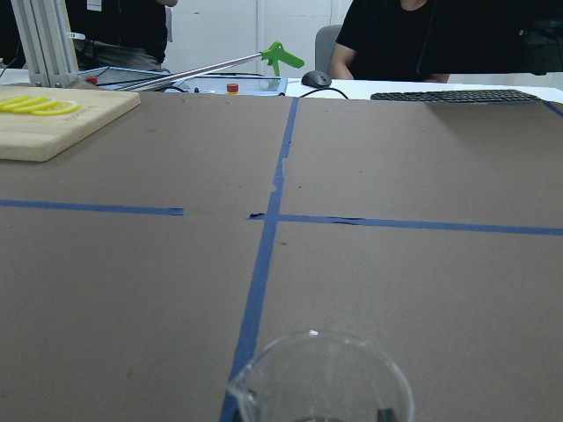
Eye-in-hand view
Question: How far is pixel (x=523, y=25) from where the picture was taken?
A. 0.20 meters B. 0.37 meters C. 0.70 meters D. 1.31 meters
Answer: C.

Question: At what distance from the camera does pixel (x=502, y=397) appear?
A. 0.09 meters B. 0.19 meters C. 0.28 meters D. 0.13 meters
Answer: B.

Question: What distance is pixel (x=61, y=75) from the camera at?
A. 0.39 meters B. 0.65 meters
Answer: B.

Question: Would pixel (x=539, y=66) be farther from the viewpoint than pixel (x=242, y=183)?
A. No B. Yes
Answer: B.

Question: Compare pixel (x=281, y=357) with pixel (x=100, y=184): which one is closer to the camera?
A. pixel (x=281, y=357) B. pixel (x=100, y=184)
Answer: A.

